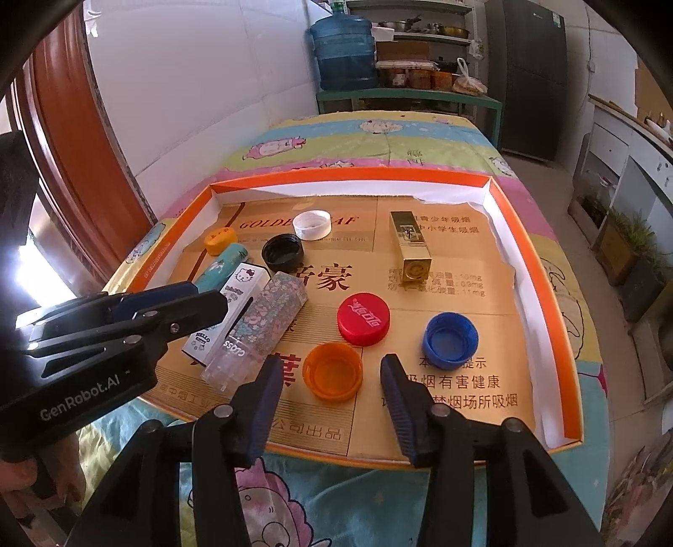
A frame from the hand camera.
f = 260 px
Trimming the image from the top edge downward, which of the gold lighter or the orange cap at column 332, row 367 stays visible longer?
the orange cap
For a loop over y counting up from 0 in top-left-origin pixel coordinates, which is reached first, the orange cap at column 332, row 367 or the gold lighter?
the gold lighter
